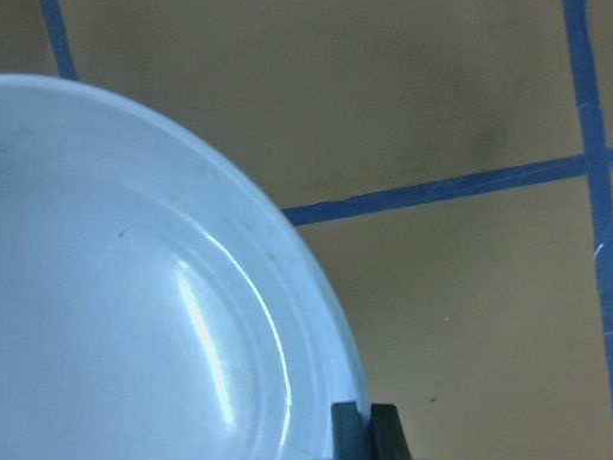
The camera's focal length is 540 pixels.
<question>The spot at pixel (341, 102) is how far from the spot at pixel (106, 407)?
A: 17.0 cm B: 62.2 cm C: 119.2 cm D: 32.5 cm</question>
<answer>A</answer>
<question>Is the spot at pixel (105, 79) farther from the camera than the spot at pixel (334, 386)?
A: Yes B: No</question>
<answer>A</answer>
<question>distance camera the spot at pixel (106, 407)
A: 13.3 cm B: 8.0 cm C: 36.8 cm D: 22.1 cm</question>
<answer>D</answer>
<question>From the camera, how far is the spot at pixel (28, 346)?
A: 37.8 cm B: 21.7 cm</question>
<answer>B</answer>
<question>From where this photo was taken, how far away is the spot at pixel (190, 168)?
A: 30.7 cm B: 63.9 cm C: 44.3 cm D: 21.3 cm</question>
<answer>D</answer>
<question>I want to know how far the spot at pixel (473, 245) is from the camera.
A: 38.6 cm B: 26.4 cm</question>
<answer>B</answer>
<question>What depth would a depth sensor at the camera report for the spot at pixel (341, 102)?
A: 106.5 cm B: 26.2 cm C: 66.7 cm D: 41.8 cm</question>
<answer>B</answer>
